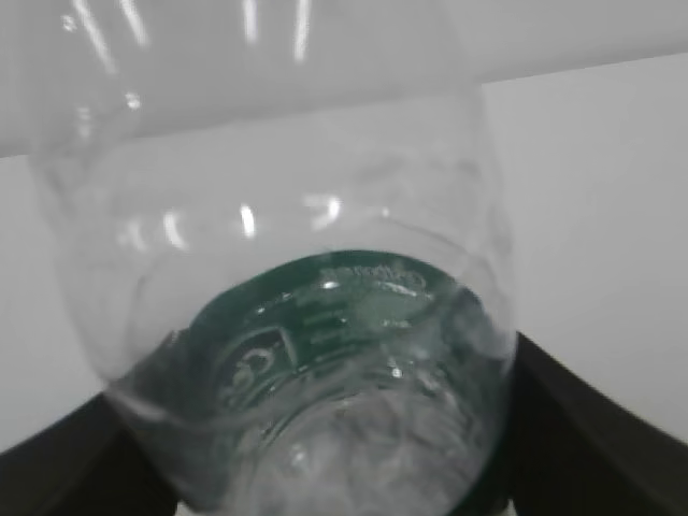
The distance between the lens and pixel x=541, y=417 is 9.0 cm.
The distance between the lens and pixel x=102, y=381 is 19.9 cm.
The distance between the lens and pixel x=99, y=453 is 7.2 cm.
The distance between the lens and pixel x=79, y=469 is 6.8 cm.
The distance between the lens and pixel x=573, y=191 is 22.5 cm.
